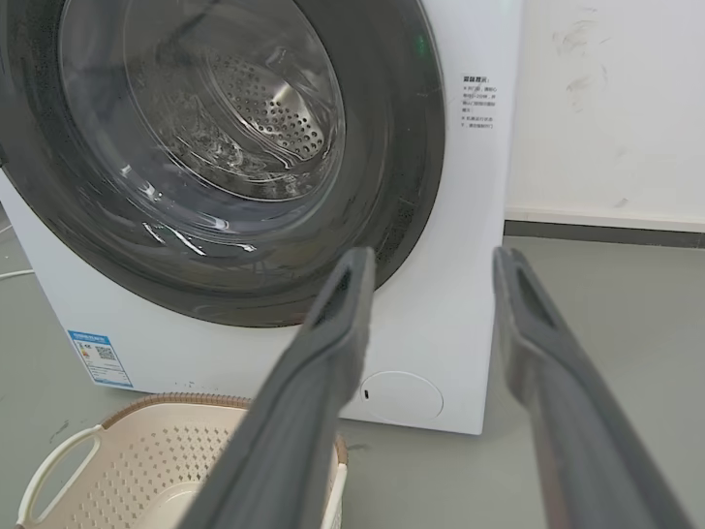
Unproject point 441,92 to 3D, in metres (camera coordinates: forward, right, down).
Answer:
(0.376, 0.071, -0.139)

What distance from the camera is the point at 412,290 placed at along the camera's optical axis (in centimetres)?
54.7

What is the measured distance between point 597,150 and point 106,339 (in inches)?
38.07

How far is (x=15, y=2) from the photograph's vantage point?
18.15 inches

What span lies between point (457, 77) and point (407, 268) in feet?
0.70

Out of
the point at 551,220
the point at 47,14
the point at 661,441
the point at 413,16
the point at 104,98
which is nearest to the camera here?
the point at 413,16

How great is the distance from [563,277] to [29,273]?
3.828 feet

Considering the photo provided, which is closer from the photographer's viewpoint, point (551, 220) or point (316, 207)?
point (316, 207)

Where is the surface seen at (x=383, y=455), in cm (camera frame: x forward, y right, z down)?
(69.6, 4.4, 27.1)

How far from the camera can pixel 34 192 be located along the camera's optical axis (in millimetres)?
568

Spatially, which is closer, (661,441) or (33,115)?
(33,115)

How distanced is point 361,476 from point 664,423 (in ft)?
1.50

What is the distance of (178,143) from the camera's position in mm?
588

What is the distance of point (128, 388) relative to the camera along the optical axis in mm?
805

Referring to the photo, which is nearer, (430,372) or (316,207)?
(316,207)

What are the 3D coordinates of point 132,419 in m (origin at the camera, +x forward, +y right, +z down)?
(0.616, -0.258, 0.182)

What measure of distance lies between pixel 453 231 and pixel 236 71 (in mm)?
279

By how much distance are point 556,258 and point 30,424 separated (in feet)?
3.31

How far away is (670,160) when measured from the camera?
931 mm

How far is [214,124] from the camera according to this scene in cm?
55.6

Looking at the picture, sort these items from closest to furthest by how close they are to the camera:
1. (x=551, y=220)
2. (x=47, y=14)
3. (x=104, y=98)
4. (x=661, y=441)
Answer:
1. (x=47, y=14)
2. (x=104, y=98)
3. (x=661, y=441)
4. (x=551, y=220)

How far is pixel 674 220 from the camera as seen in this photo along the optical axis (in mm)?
988

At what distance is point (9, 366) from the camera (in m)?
0.93
